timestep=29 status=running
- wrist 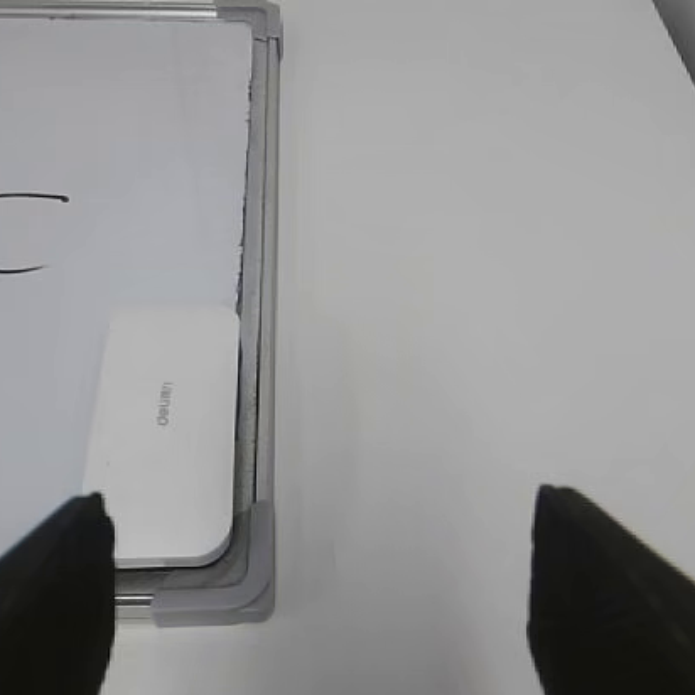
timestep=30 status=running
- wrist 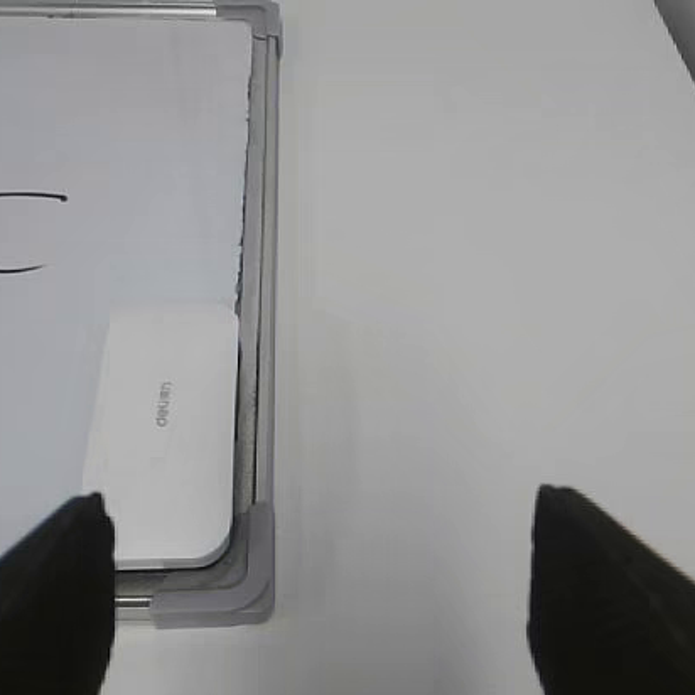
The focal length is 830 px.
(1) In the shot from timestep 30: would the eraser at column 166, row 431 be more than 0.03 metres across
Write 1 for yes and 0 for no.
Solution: 1
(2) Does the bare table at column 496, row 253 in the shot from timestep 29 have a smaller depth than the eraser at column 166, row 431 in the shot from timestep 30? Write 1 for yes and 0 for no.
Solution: 0
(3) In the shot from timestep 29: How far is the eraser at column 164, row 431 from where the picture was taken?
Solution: 0.361 metres
